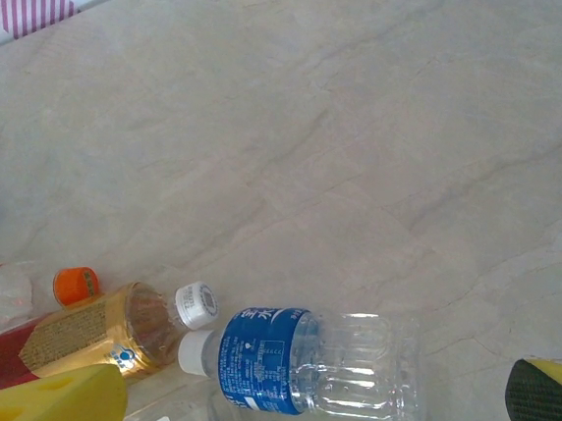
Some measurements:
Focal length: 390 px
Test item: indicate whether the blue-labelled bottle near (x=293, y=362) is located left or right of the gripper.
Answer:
Left!
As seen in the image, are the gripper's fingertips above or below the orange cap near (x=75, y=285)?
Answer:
The gripper's fingertips appear below the orange cap near (x=75, y=285) in the image.
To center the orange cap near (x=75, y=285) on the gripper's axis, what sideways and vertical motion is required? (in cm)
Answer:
Aligning the claw with the orange cap near (x=75, y=285) in the end effector's frame takes 18.5 centimetres to the left and 9.3 centimetres down.
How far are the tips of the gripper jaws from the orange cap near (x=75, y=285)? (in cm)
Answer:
roughly 27.5 centimetres
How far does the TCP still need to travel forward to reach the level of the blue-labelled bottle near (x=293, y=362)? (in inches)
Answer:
It's 3.8 inches.
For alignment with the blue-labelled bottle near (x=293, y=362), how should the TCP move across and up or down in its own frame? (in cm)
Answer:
Move 1.1 centimetres to the left and 8.7 centimetres down.
